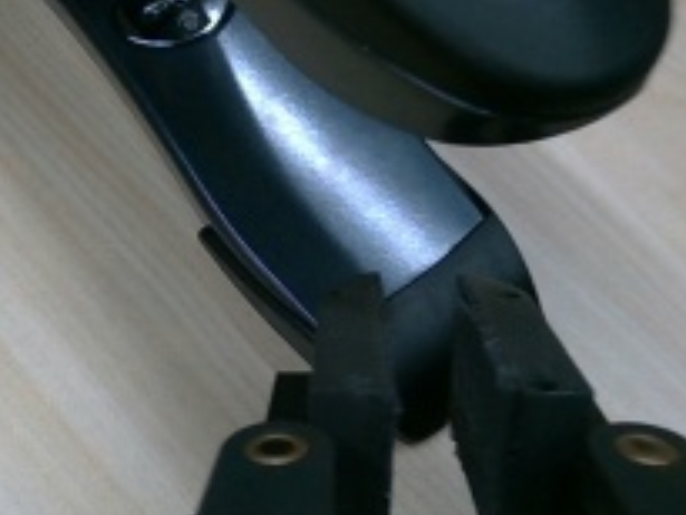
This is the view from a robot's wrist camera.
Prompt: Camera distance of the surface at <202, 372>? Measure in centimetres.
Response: 14.7 centimetres.

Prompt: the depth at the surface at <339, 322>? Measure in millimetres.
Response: Maybe 87 millimetres.

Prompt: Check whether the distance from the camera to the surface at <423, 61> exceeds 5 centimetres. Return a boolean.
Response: True

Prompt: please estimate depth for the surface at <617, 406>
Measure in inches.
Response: I'd say 5.8 inches.

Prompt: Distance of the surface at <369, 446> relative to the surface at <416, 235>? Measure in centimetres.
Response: That's roughly 7.6 centimetres.

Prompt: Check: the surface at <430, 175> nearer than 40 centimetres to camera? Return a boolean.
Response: True

